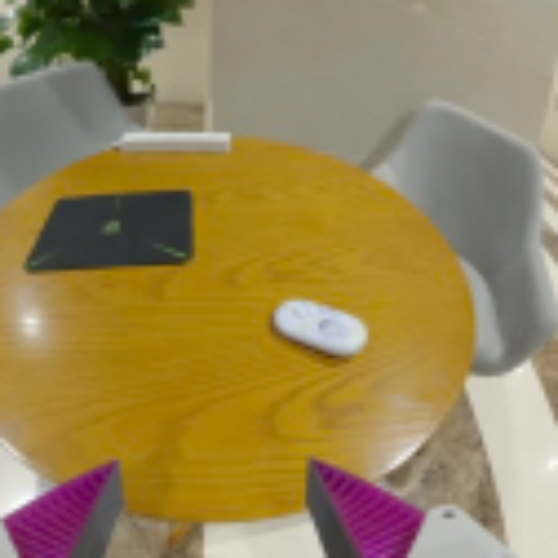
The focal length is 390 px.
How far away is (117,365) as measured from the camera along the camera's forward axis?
37.4 centimetres

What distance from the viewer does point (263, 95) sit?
3.862 ft

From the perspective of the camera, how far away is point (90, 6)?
3.874 feet

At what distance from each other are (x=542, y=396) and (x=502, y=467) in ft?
1.706

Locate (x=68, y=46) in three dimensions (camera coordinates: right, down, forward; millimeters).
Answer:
(-807, -1007, 1213)

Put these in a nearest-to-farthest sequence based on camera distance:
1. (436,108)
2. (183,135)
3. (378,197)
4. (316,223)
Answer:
(316,223) < (378,197) < (183,135) < (436,108)

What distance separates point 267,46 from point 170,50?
3.039 meters

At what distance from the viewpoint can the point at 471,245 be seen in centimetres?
121.8

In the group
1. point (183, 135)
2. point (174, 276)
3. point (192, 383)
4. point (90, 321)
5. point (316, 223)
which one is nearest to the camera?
point (192, 383)

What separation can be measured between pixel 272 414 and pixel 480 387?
1470mm

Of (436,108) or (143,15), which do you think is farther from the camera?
(143,15)

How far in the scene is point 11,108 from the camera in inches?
38.88

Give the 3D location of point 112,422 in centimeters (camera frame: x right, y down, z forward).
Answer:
(-15.4, 13.4, 32.3)

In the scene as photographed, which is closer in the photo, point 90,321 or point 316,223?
point 90,321

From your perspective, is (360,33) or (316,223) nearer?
(316,223)

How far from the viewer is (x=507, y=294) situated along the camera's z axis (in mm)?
1038

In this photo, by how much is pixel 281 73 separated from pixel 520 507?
178.4 centimetres

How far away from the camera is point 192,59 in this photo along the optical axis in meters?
3.518

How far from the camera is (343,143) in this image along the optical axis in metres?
1.340

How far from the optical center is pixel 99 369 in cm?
36.6

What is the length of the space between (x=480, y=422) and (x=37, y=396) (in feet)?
5.106

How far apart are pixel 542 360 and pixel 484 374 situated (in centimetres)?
112.6

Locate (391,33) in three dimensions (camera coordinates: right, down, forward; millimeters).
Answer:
(414, -835, 1068)
